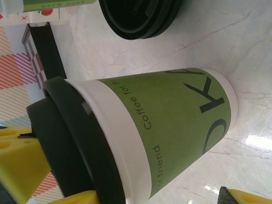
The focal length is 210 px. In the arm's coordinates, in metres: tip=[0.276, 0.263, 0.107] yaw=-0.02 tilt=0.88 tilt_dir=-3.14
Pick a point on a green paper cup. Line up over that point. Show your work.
Green paper cup: at (170, 121)
Going straight down, the gripper lands at: (266, 129)
Gap right in the picture ≈ -0.019 m
Gap up in the picture ≈ 0.025 m
Picture right, in the arm's axes = (cos(yaw), sin(yaw)) = (cos(-0.02), sin(-0.02)) = (1.000, -0.020)
Picture up, in the arm's axes = (-sin(yaw), cos(yaw)) = (0.020, 1.000)
Move = gap right * picture right + gap up * picture up = -0.019 * (1.000, -0.020) + 0.025 * (0.020, 1.000) = (-0.018, 0.025) m
Target = tip + move = (0.276, 0.263) + (-0.018, 0.025) = (0.258, 0.288) m
Length of the move = sqrt((-0.018)^2 + 0.025^2) = 0.031 m
Already lined up (within 0.02 m)? 0.031 >= 0.02, so no
